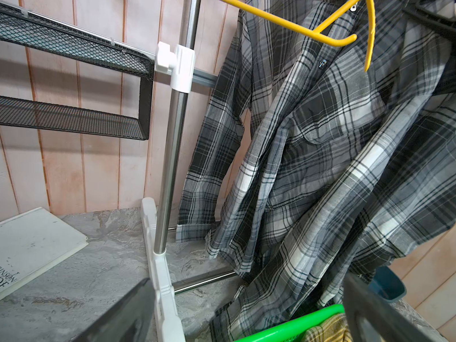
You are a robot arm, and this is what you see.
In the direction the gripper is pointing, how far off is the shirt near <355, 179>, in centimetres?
That'd be 16.4 centimetres.
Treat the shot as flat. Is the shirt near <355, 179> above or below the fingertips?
In the shot, the shirt near <355, 179> is above the fingertips.
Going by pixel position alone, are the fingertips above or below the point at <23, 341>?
In the picture, the fingertips are above the point at <23, 341>.
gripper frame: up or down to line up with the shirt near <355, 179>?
It's down in the gripper's frame.
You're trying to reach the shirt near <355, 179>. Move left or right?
Pretty sure it's right.
